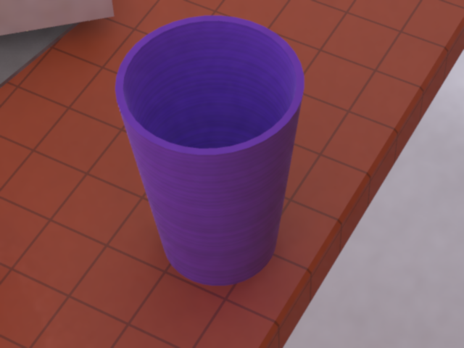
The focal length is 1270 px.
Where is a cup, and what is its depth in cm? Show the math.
Location: (213, 108)
Opposite edges: (140, 173), (297, 123)
Span in pixels = sqrt((297 - 140)^2 + (173 - 123)^2) = 165 px
Real span ≈ 6.6 cm
Distance from the camera = focal length * real span / span in pixels = 1270 * 6.6 / 165 = 50.8 cm
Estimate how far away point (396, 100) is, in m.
0.611
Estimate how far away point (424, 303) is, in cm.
154.5
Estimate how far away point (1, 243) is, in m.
0.565
